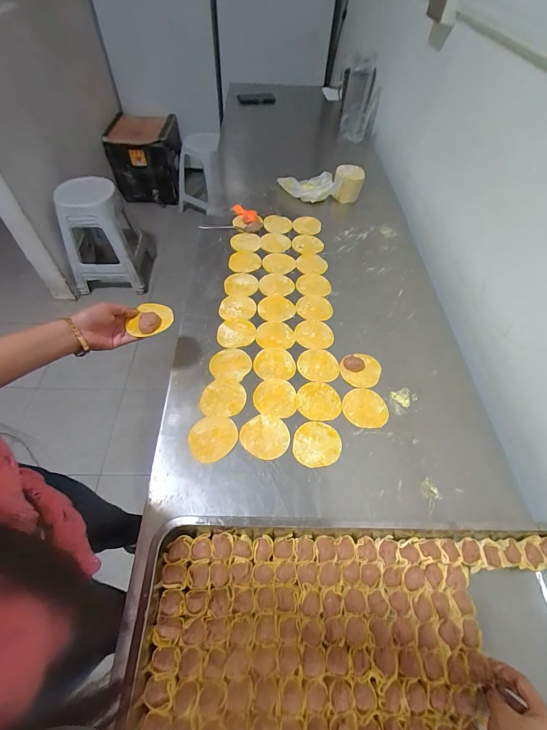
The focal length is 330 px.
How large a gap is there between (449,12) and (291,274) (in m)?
0.701

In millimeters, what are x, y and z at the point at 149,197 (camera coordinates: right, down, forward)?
(-879, -1192, 2346)

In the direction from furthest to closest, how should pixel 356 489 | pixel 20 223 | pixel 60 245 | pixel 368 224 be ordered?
pixel 60 245 → pixel 20 223 → pixel 368 224 → pixel 356 489

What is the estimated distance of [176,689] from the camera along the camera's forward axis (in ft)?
1.216

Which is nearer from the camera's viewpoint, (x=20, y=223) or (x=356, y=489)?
(x=356, y=489)

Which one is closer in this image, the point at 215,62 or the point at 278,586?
the point at 278,586

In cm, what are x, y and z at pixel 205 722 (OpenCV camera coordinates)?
(-7.4, 38.5, 35.6)

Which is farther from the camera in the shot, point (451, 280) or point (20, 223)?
point (20, 223)

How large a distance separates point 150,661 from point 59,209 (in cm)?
177.8

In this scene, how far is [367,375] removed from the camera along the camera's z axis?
65.6 cm

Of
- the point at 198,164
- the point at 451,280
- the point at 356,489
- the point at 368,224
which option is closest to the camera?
the point at 356,489

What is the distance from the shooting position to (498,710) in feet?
1.088

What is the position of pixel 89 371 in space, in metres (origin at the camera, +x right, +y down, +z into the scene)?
(-0.875, 0.032, 1.575)

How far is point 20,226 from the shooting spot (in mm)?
1485

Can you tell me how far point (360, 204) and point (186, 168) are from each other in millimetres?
1862

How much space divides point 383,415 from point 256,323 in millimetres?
326

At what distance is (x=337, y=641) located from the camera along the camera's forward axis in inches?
15.70

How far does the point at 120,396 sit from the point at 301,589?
132.6 cm

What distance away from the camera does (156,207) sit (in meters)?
2.285

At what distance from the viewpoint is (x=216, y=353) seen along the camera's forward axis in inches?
26.71

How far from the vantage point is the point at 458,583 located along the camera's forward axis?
17.27 inches

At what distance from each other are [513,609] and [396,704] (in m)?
0.219

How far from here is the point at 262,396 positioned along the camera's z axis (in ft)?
2.035
